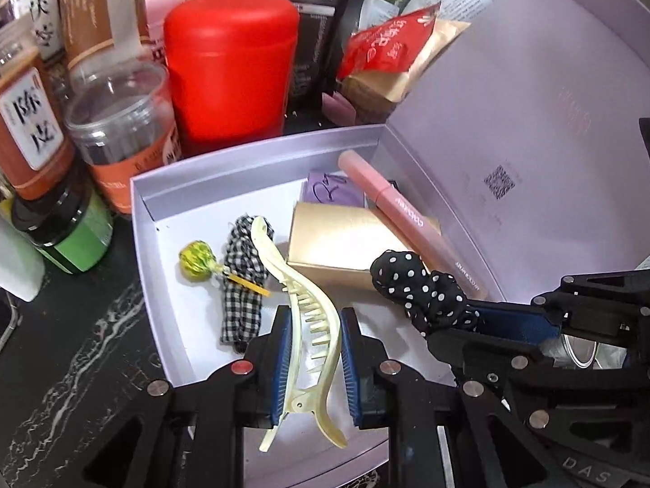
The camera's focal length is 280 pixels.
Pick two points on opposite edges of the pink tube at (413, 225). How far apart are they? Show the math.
Actual size ~ 1.8 cm
Endpoints: (403, 235), (424, 216)
Apparent size = sqrt((424 - 403)**2 + (235 - 216)**2) = 28 px
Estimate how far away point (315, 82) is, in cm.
27.3
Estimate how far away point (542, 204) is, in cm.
14.0
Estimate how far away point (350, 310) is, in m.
0.113
